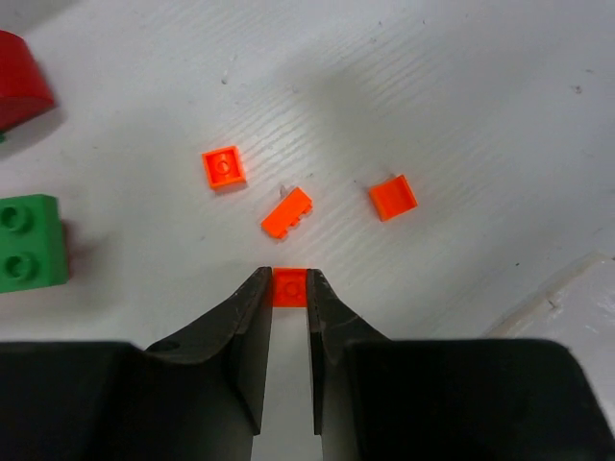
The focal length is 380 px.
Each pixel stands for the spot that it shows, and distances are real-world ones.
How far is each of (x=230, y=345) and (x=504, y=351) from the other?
0.06m

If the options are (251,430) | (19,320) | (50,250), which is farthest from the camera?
(19,320)

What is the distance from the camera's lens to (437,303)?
6.83 inches

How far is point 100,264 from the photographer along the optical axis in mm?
171

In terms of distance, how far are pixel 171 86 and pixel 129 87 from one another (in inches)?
0.78

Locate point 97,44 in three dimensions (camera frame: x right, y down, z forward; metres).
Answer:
(-0.100, -0.090, 0.175)

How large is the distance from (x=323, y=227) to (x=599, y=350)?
0.459 feet

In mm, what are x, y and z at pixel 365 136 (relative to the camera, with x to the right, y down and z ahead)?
(26, -46, 176)

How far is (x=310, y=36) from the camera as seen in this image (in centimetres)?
17.8

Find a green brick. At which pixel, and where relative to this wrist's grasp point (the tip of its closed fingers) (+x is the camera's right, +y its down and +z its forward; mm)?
(29, 240), offset (-87, -15, -26)

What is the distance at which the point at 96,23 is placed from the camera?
6.92 inches

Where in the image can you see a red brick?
(19,91)

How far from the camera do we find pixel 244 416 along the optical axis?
0.259 ft

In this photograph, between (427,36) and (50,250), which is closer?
(50,250)

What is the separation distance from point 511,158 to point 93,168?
7.72 inches

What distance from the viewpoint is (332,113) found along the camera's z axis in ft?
0.58

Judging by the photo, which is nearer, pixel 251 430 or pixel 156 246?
pixel 251 430

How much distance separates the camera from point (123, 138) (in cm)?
17.3

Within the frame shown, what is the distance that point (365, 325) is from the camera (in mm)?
91
